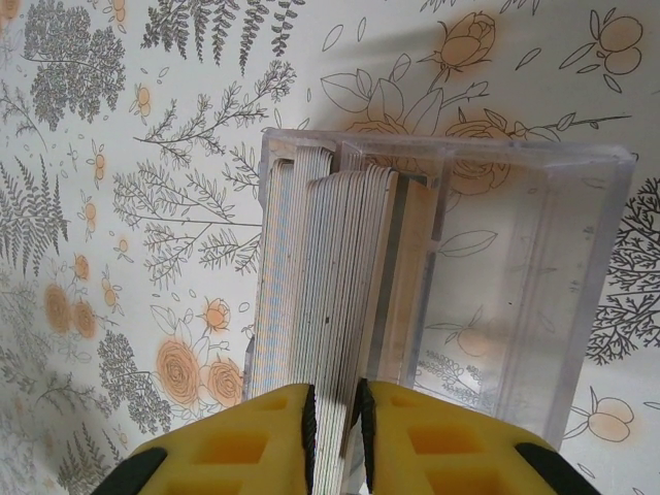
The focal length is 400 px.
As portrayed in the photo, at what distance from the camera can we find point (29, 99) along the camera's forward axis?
1.000ft

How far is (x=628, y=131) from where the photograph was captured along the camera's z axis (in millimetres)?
118

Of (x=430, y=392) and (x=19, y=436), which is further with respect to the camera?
(x=19, y=436)

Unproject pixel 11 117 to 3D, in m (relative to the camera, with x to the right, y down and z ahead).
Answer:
(-0.261, -0.106, 0.323)

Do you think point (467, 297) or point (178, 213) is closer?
point (467, 297)

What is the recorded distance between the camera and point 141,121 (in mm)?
237

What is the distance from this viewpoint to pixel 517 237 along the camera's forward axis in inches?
5.39

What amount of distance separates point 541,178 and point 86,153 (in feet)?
0.913

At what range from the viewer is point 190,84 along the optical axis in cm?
21.2

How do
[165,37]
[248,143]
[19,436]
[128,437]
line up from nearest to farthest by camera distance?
[248,143] < [165,37] < [128,437] < [19,436]

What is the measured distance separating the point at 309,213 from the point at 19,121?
342mm

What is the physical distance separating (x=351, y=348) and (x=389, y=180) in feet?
0.129

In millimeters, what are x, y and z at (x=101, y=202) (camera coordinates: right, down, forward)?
(-155, -30, 268)

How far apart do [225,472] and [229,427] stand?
13 millimetres

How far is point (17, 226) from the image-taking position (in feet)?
1.115

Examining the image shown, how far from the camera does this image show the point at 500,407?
0.480 ft

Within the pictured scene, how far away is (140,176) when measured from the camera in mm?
242

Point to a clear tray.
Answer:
[536,268]
